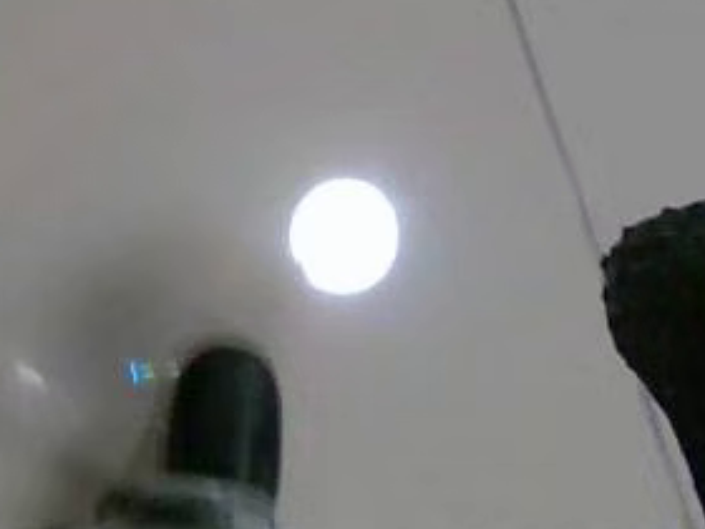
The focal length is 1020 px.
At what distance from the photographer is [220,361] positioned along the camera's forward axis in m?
0.550

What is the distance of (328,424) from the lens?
25.28 inches

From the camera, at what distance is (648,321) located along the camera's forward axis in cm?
10.4

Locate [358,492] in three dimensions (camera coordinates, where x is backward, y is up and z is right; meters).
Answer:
(-0.642, -0.136, 0.001)

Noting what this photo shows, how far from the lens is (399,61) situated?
64.6cm

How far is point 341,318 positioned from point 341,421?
0.203 feet

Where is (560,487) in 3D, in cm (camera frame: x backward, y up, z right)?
(-64.8, -13.1, 12.0)

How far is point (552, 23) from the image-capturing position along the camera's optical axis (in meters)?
0.653

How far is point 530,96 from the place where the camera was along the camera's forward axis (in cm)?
65.4

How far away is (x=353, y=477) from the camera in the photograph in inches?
25.28

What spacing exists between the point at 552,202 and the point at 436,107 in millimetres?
93

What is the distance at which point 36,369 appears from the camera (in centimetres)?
64.2

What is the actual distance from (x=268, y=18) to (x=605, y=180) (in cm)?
23.3

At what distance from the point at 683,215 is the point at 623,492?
1.884 ft

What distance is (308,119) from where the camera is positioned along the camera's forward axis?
2.113 feet

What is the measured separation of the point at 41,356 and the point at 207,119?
0.183 meters

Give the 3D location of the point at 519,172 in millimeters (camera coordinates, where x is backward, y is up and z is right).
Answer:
(-654, 58, 102)
